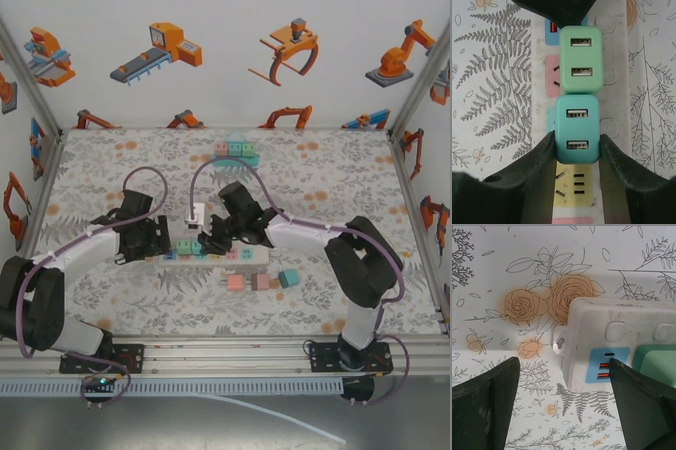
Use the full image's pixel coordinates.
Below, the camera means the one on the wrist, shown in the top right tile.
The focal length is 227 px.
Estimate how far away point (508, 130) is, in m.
0.20
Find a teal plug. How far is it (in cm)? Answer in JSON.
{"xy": [577, 127], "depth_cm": 12.9}
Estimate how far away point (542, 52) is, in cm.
17.9
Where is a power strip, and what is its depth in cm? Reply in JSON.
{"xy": [617, 116], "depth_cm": 17.8}
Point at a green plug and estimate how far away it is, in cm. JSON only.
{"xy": [580, 59], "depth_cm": 13.2}
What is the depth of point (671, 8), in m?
0.22
